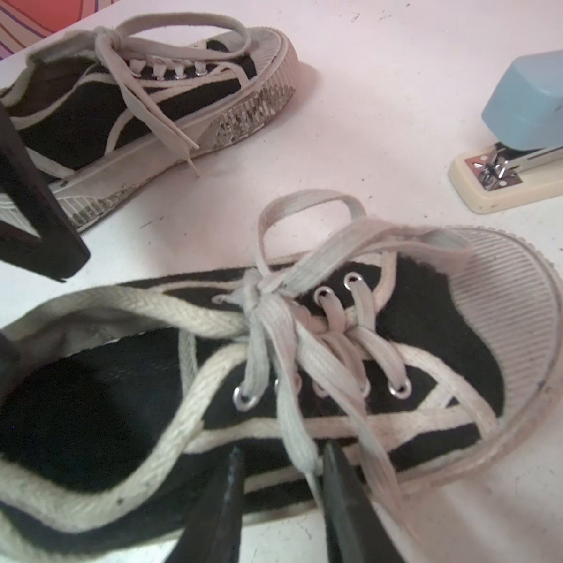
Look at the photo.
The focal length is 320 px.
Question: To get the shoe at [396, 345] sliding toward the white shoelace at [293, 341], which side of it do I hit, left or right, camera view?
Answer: Right.

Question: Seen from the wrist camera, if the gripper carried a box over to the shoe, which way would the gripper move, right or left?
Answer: Right.

